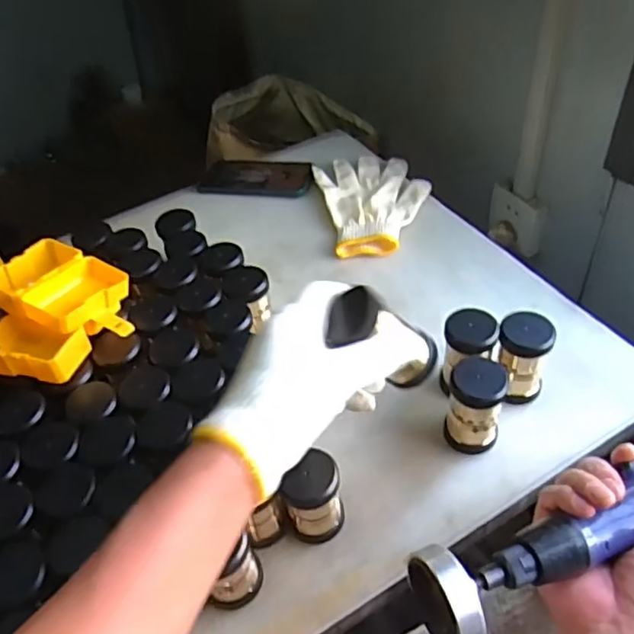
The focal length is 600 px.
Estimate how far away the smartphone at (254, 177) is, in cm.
84.1
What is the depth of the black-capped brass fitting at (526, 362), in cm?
53.8
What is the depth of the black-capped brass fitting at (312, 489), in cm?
46.9
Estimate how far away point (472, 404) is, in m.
0.494
